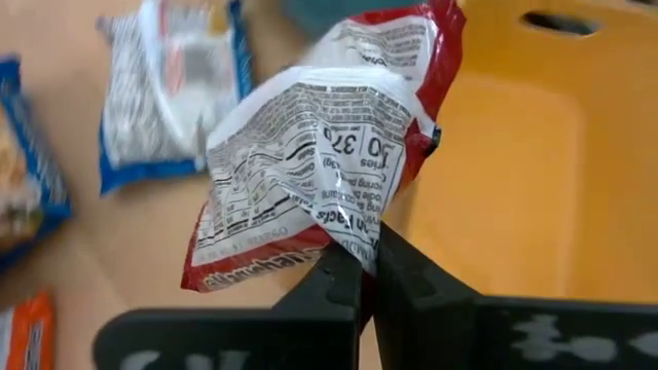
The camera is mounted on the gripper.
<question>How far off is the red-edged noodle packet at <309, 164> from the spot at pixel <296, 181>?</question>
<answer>0.006 metres</answer>
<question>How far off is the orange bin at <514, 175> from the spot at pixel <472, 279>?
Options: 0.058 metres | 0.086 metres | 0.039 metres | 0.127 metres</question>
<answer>0.086 metres</answer>
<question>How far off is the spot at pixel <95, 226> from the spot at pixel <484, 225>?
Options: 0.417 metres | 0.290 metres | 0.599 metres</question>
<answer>0.290 metres</answer>
